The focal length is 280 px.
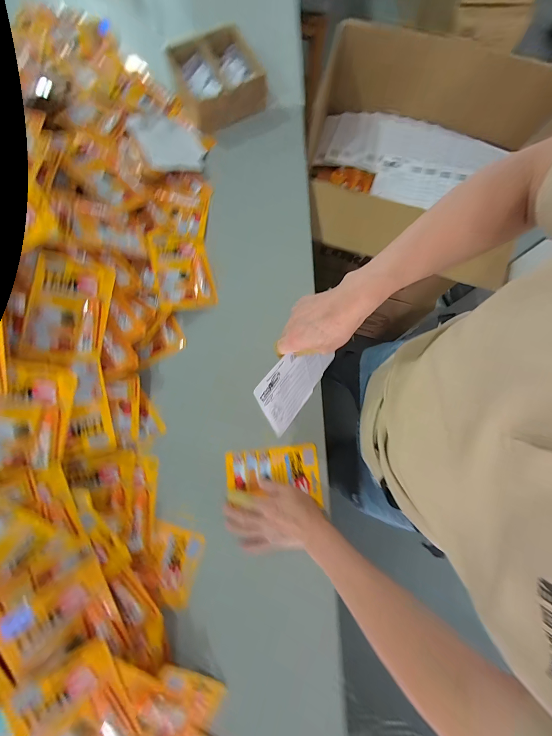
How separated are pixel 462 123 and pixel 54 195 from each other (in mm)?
914

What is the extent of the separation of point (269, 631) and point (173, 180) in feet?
3.026

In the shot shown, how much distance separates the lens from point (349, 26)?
22.77 inches

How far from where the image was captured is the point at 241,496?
1.509ft

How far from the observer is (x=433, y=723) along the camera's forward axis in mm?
255

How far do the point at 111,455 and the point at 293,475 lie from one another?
314 mm

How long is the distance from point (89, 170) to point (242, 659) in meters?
0.898

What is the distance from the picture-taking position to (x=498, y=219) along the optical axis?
0.268 metres

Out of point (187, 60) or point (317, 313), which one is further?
point (187, 60)

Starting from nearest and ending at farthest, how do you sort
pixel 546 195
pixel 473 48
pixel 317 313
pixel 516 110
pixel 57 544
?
pixel 546 195 → pixel 317 313 → pixel 57 544 → pixel 473 48 → pixel 516 110

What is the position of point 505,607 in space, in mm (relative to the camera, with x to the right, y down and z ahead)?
(165, 172, 200)

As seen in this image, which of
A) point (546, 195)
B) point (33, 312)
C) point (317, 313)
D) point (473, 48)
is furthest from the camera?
point (473, 48)

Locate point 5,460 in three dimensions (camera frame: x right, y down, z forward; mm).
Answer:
(-387, 132, 398)

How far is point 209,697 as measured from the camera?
40.6 cm

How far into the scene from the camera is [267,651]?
1.659 feet

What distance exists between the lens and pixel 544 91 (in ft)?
1.968

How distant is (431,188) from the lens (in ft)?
2.208

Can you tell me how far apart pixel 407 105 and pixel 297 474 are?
0.898m

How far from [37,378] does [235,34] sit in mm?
791

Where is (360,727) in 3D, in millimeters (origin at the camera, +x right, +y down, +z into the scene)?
(291, 1230, 952)

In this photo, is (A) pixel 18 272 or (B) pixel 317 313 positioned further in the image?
(A) pixel 18 272

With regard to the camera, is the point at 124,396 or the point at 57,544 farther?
the point at 124,396

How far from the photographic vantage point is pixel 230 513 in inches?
18.03
